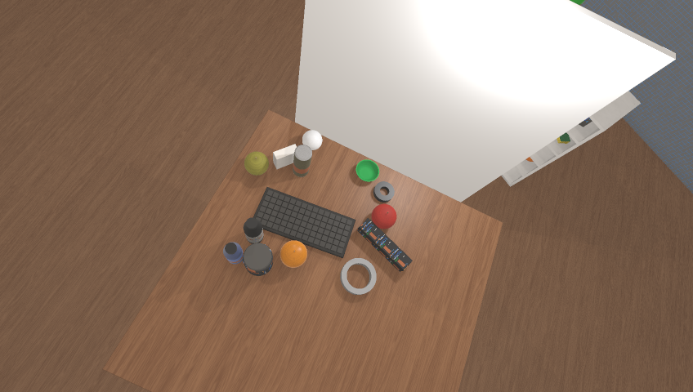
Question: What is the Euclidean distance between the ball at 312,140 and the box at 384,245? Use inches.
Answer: 16.0 in.

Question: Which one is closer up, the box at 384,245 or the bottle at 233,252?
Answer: The bottle.

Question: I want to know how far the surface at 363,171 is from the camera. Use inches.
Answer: 48.0 in.

